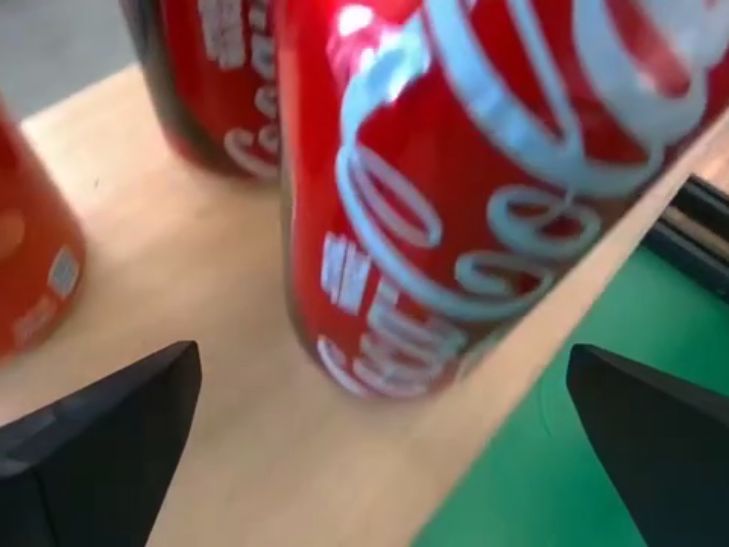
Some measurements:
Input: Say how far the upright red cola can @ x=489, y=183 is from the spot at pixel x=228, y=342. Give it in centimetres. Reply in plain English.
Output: Going straight from the upright red cola can @ x=489, y=183 to the spot at pixel x=228, y=342 covers 10.5 cm.
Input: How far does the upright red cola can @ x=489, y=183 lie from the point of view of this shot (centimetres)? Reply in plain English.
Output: Measured from the camera, the upright red cola can @ x=489, y=183 is 6.7 cm away.
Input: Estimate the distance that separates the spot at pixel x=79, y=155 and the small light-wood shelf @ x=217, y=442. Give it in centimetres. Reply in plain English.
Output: In the real scene, the spot at pixel x=79, y=155 and the small light-wood shelf @ x=217, y=442 are separated by 11.8 cm, point to point.
